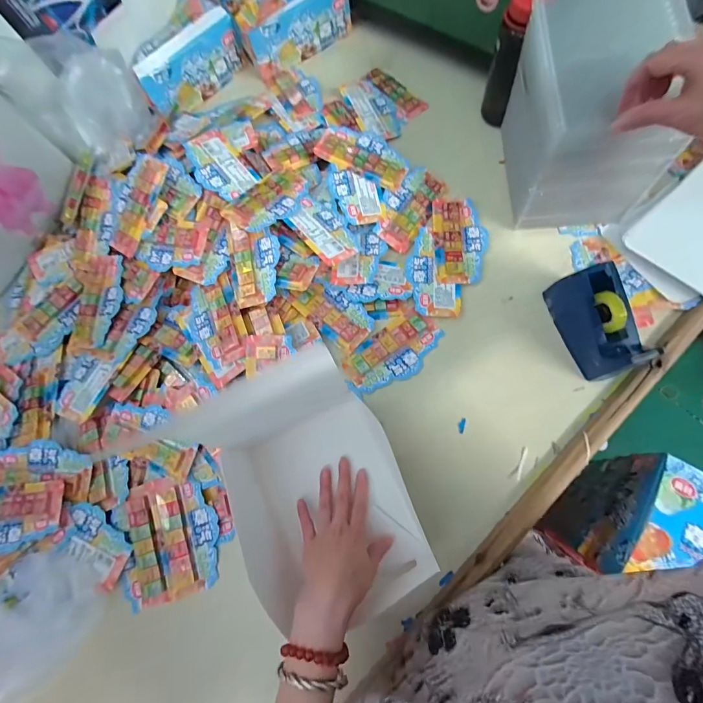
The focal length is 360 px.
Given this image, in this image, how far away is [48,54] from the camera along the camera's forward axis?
60.8 cm

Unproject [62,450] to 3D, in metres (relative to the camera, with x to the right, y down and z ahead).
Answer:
(-0.396, 0.136, 0.496)

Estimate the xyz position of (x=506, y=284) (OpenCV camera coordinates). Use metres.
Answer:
(0.226, -0.098, 0.529)

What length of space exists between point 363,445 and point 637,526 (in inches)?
16.20

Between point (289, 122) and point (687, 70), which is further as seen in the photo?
point (289, 122)

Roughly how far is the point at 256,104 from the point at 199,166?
0.708 feet

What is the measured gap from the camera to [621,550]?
0.515 metres

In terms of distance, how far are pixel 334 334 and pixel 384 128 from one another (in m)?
0.381

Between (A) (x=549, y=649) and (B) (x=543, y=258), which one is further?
(B) (x=543, y=258)

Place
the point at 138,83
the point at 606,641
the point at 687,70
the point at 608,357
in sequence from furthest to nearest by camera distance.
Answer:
the point at 138,83 → the point at 608,357 → the point at 687,70 → the point at 606,641

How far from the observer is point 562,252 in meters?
0.536

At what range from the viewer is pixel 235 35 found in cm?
64.8

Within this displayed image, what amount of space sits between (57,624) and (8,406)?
29.6 cm

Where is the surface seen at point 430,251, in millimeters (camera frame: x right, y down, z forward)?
(119, -150, 544)

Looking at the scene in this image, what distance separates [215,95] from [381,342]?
59.3 centimetres

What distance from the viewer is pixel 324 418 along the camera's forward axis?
49.4cm

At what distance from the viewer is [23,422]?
1.677 feet

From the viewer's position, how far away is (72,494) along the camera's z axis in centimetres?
47.3

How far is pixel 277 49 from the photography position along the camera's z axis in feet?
2.148

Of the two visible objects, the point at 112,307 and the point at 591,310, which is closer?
the point at 591,310

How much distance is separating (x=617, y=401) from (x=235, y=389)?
49.4cm

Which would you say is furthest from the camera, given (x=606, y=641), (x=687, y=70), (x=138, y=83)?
(x=138, y=83)

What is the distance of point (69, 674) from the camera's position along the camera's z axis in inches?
17.37
